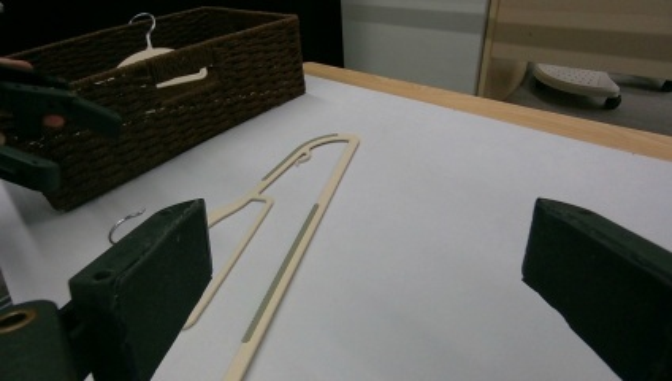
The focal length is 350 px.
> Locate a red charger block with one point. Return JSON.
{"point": null}
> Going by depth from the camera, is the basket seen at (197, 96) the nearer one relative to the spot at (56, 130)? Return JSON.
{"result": false}
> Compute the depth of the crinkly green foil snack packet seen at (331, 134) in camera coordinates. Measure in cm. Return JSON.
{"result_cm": null}
